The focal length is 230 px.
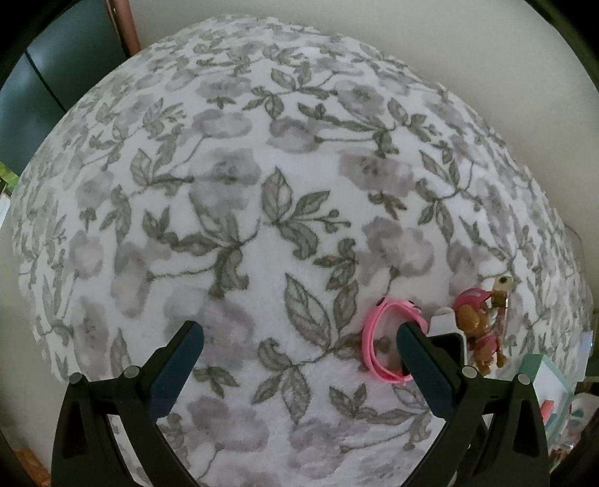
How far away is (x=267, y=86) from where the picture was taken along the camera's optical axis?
0.216 meters

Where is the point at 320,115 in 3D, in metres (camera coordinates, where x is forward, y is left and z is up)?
(0.206, -0.023, 0.147)

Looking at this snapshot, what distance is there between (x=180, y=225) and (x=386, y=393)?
8.25 inches

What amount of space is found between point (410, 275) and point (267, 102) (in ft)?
0.731

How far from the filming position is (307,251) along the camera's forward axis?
6.67 inches

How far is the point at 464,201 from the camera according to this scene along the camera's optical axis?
192mm

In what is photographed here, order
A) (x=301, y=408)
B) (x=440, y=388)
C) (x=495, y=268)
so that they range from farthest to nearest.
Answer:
(x=495, y=268) > (x=301, y=408) > (x=440, y=388)

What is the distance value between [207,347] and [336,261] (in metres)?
0.114

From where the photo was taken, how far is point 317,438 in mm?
135

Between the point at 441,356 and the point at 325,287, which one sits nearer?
the point at 441,356

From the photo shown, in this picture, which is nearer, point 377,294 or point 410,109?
point 377,294

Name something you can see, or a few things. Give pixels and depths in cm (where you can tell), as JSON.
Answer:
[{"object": "mint box", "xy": [550, 382]}, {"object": "white watch", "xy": [446, 326], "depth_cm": 13.1}, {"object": "pink strap", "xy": [378, 345], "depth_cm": 15.6}, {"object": "dark cabinet", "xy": [56, 67]}]

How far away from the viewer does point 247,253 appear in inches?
6.53

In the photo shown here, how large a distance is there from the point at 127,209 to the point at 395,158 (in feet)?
0.856

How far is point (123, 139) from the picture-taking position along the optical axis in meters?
0.190

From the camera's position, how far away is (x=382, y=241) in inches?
6.90

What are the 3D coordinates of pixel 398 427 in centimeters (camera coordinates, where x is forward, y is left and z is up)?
(13.9, -8.3, -14.0)

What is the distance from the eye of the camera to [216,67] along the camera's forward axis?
0.746 feet
